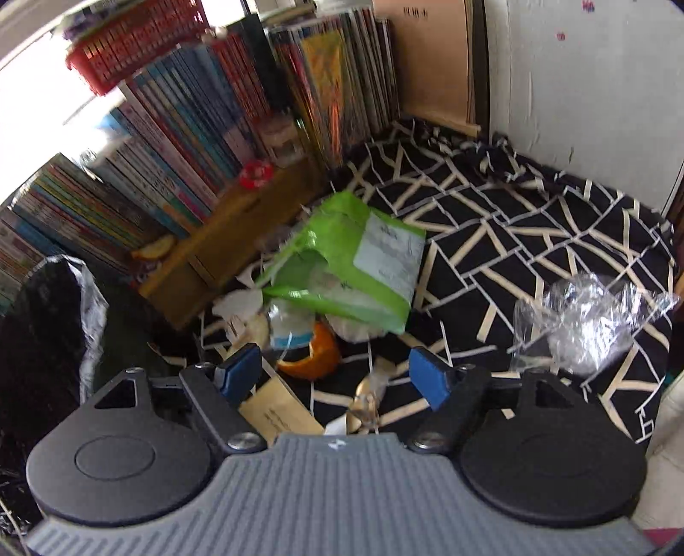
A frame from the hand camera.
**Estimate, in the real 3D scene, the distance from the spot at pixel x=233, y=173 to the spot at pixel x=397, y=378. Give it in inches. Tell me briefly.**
My estimate is 14.0 inches.

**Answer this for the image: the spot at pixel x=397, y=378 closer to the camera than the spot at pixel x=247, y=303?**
yep

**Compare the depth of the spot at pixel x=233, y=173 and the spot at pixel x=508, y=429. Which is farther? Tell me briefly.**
The spot at pixel x=233, y=173 is further away.

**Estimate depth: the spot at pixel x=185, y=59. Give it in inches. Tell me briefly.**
About 12.0 inches from the camera.

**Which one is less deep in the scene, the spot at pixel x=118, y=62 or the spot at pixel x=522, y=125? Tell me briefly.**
The nearer one is the spot at pixel x=118, y=62.

